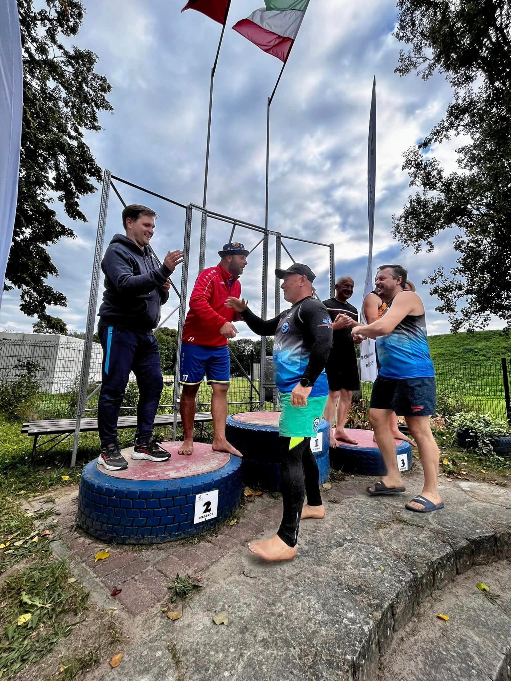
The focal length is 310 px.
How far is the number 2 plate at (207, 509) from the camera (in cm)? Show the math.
Endpoints: (218, 490), (194, 524)
True span ≈ 28.3 cm
Span in pixels = √((218 − 194)² + (524 − 490)²) = 42 px
Depth = focal length × true span ÷ span in pixels = 310 × 28.3 ÷ 42 = 208.9 cm
